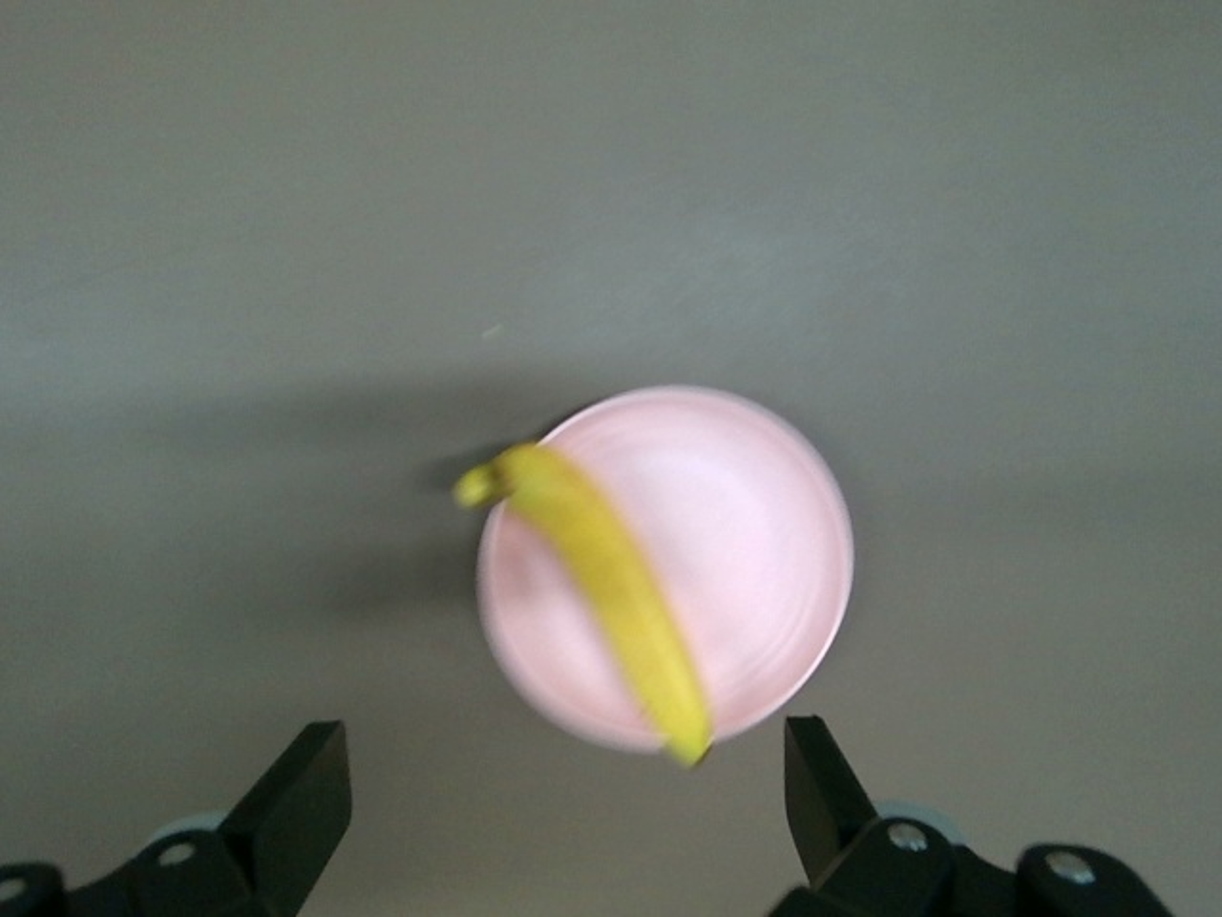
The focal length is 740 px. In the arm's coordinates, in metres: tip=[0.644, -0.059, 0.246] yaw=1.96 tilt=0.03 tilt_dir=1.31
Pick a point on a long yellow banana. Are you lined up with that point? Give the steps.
Long yellow banana: at (548, 491)
Spot straight below the gripper: (579, 515)
Gap right in the image ≈ -0.015 m
Gap up in the image ≈ 0.013 m
Image right, in the arm's axes = (cos(yaw), sin(yaw)) = (cos(1.96), sin(1.96)) = (-0.379, 0.925)
Image up, in the arm's axes = (-sin(yaw), cos(yaw)) = (-0.925, -0.379)
Move = gap right * image right + gap up * image up = -0.015 * (-0.379, 0.925) + 0.013 * (-0.925, -0.379) = (-0.006, -0.019) m
Target = tip + move = (0.644, -0.059) + (-0.006, -0.019) = (0.638, -0.078) m
Distance to move = sqrt((-0.006)^2 + (-0.019)^2) = 0.01992 m
Lined up (within 0.02 m)? 0.01992 < 0.02, so yes
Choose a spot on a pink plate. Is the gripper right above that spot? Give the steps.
Pink plate: at (732, 505)
Spot straight below the gripper: (579, 515)
Gap right in the image ≈ 0.085 m
Gap up in the image ≈ 0.001 m
Image right, in the arm's axes = (cos(yaw), sin(yaw)) = (cos(1.96), sin(1.96)) = (-0.379, 0.925)
Image up, in the arm's axes = (-sin(yaw), cos(yaw)) = (-0.925, -0.379)
Move = gap right * image right + gap up * image up = 0.085 * (-0.379, 0.925) + 0.001 * (-0.925, -0.379) = (-0.033, 0.078) m
Target = tip + move = (0.644, -0.059) + (-0.033, 0.078) = (0.611, 0.019) m
Distance to move = sqrt((-0.033)^2 + 0.078^2) = 0.085 m
Lined up (within 0.02 m)? 0.085 >= 0.02, so no
